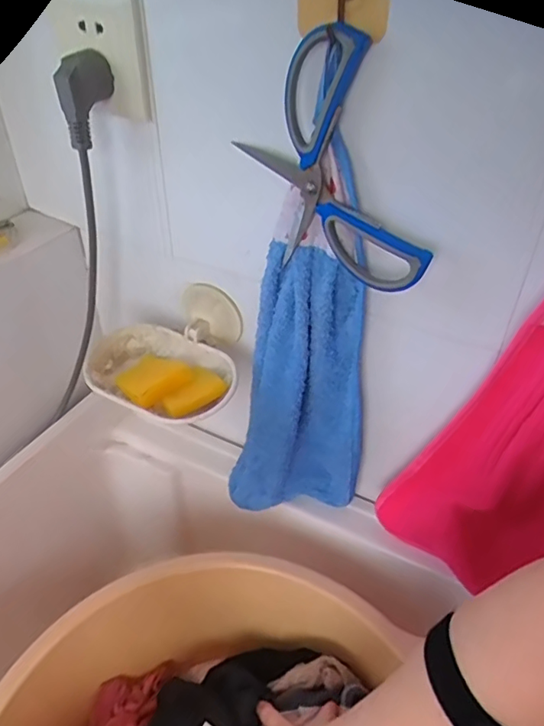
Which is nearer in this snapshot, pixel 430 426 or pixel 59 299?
pixel 430 426

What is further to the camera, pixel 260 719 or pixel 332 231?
pixel 260 719

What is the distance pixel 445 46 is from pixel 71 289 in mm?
441

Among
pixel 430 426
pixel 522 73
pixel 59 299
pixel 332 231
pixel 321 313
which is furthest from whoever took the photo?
pixel 59 299

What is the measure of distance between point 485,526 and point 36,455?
1.549 feet

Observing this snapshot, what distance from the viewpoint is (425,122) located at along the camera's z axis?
0.36m

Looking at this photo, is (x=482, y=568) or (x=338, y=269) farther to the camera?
(x=482, y=568)

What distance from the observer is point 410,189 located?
45.0 cm

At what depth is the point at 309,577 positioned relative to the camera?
1.678 ft

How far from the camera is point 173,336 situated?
530mm

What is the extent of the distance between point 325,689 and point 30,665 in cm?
25.5

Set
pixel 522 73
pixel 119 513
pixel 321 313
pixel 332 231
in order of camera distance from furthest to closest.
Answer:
pixel 119 513 > pixel 321 313 > pixel 332 231 > pixel 522 73

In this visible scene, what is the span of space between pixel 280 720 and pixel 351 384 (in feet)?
0.95

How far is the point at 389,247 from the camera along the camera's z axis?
1.256 ft

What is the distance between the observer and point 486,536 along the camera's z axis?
18.69 inches

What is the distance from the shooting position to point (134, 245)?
544 millimetres

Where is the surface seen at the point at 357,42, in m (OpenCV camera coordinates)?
(0.051, -0.189, 0.326)

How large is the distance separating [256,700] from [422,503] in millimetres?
230

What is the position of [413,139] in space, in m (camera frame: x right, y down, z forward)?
(0.100, -0.158, 0.390)

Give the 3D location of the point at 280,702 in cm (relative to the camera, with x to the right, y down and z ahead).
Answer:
(0.7, 30.4, 49.5)

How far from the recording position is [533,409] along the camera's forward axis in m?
0.41

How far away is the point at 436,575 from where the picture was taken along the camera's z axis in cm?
52.9

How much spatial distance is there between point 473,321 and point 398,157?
139 millimetres
